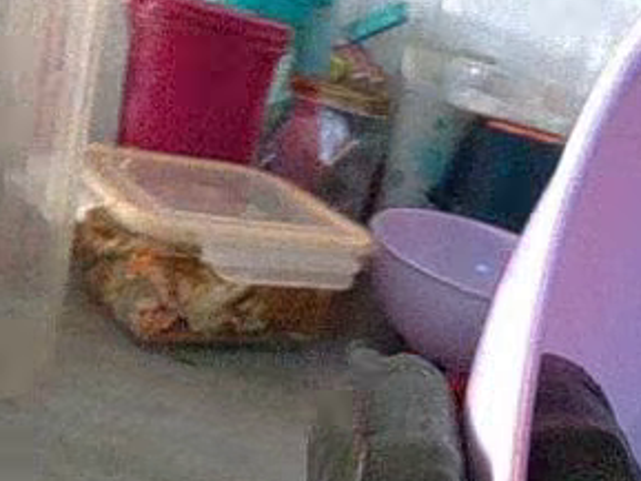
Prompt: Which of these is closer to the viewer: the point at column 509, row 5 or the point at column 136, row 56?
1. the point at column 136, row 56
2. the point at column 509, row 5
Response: 1

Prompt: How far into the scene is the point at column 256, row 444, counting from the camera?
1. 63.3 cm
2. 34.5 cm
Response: 2

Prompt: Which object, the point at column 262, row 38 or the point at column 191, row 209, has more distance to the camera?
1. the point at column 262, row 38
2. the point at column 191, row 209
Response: 1

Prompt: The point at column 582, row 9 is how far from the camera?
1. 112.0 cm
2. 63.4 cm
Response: 2

